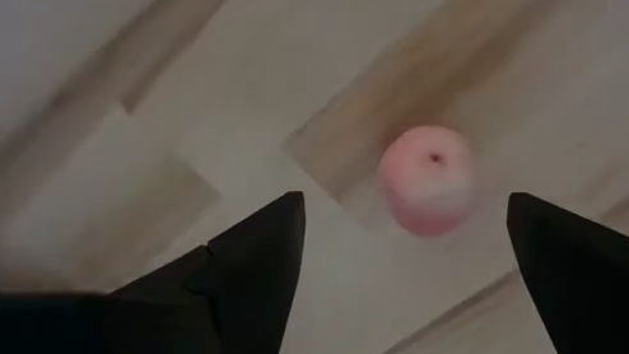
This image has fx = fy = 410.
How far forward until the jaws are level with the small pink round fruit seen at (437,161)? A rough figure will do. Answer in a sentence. The approach depth from the fingertips to the small pink round fruit seen at (437,161) is about 1 cm.
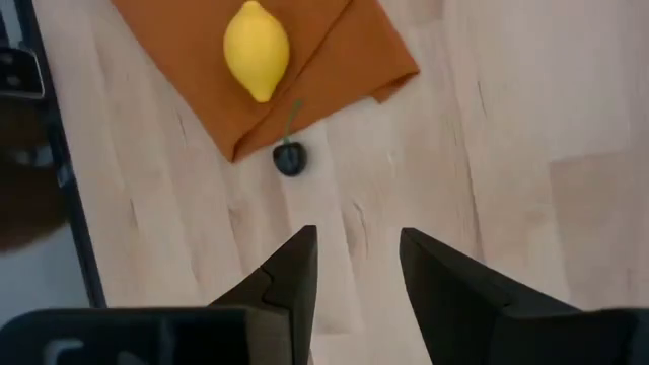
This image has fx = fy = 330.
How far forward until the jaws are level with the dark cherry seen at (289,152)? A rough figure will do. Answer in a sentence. The approach depth from the fingertips to the dark cherry seen at (289,152) is about 13 cm.
